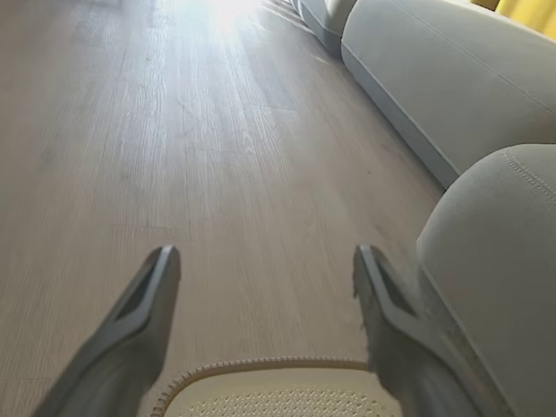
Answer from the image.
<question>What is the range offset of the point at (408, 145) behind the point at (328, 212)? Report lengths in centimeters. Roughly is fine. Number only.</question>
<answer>36</answer>
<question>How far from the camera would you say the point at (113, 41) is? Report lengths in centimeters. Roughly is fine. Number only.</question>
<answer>147</answer>
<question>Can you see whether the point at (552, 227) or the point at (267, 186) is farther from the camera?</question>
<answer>point at (267, 186)</answer>
